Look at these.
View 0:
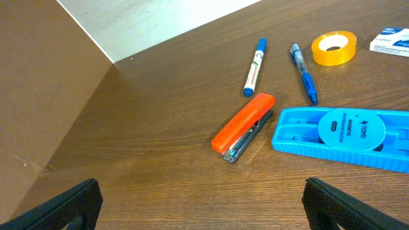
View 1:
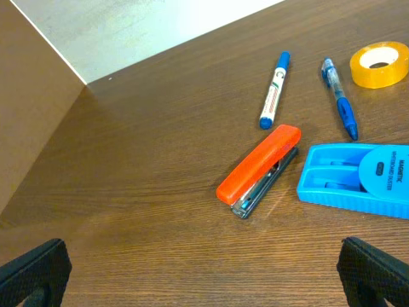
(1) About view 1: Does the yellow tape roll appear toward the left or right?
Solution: right
